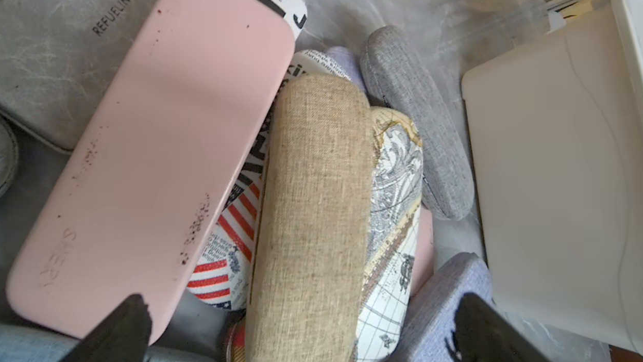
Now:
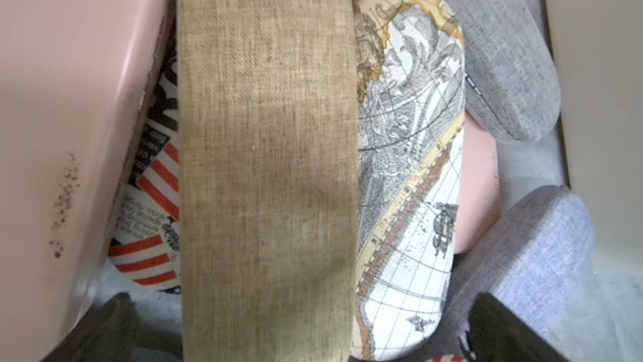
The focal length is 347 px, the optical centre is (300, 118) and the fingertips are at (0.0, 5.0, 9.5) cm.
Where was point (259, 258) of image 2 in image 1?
[314, 274]
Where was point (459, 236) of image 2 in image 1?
[412, 281]
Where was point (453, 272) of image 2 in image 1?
[408, 306]
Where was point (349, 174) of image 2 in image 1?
[365, 226]
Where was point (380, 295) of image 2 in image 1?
[365, 317]
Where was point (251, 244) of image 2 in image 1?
[310, 264]
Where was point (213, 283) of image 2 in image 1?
[285, 289]
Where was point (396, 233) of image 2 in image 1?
[379, 272]
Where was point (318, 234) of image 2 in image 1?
[346, 262]
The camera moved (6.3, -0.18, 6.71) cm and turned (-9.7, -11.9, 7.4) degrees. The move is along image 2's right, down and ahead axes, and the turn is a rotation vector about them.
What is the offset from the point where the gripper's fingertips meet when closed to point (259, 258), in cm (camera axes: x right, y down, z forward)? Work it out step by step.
In image 1: (314, 274)
Lens distortion: small
Corrected for the turn = (314, 274) rotated by (9.7, 11.9, -7.4) degrees = (401, 204)
Parallax in x = 401 - 259 = 142 px
Pixels from centre = 401 - 300 = 101 px
Depth = (focal length * move right - pixels from centre * move ahead) / parallax = (347 * 6.3 - 101 * 6.71) / 142 = (2186.1 - 677.71) / 142 = 1508.39 / 142 = 10.6 cm
Right of the camera: about -1.3 cm
Down from the camera: about 4.0 cm
Offset = (right, down, depth) - fingertips = (-1.3, 4.0, 10.6) - (0.0, 5.0, 9.5) = (-1.3, -1.0, 1.1) cm
Between the fingers? maybe
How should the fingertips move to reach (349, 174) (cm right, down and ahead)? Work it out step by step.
In image 1: (365, 226)
Lens distortion: small
Corrected for the turn = (365, 226) rotated by (9.7, 11.9, -7.4) degrees = (450, 155)
Parallax in x = 450 - 349 = 101 px
Pixels from centre = 450 - 300 = 150 px
Depth = (focal length * move right - pixels from centre * move ahead) / parallax = (347 * 6.3 - 150 * 6.71) / 101 = (2186.1 - 1006.5) / 101 = 1179.6 / 101 = 11.7 cm
Right of the camera = (x - centre x) * depth / focal length = (349 - 300) * 11.7 / 347 = 1.7 cm
Down from the camera = (y - centre y) * depth / focal length = (174 - 118) * 11.7 / 347 = 1.9 cm
Offset = (right, down, depth) - fingertips = (1.7, 1.9, 11.7) - (0.0, 5.0, 9.5) = (1.7, -3.1, 2.2) cm
Between the fingers? no
